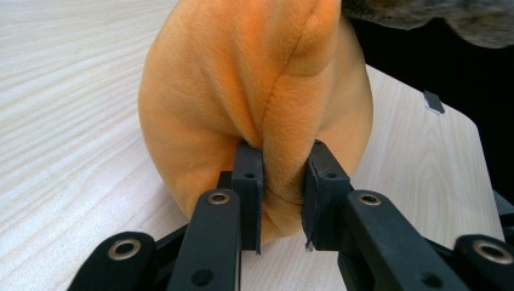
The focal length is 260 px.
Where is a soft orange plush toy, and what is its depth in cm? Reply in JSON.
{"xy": [256, 76], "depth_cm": 7.5}
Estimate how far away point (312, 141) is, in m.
0.084
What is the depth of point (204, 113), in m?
0.088
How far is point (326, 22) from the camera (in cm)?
6.5
